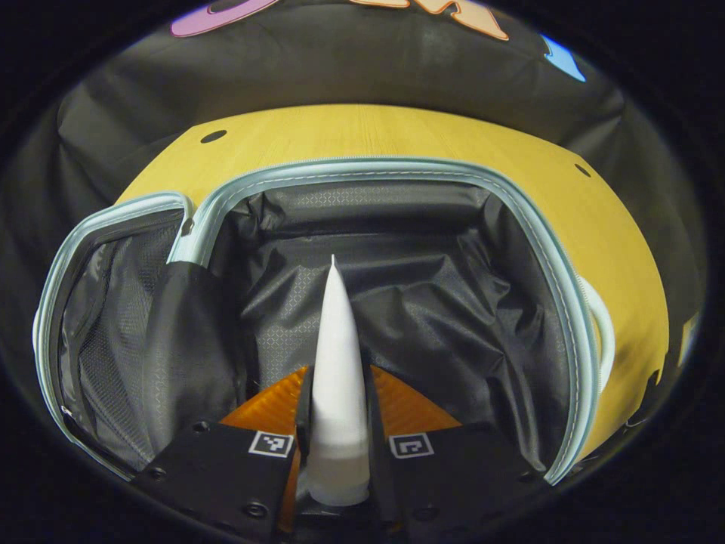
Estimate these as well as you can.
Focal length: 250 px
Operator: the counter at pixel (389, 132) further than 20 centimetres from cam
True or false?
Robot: True
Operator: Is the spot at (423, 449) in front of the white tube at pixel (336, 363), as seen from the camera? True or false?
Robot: True
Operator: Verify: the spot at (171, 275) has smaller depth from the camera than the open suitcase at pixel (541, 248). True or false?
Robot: True
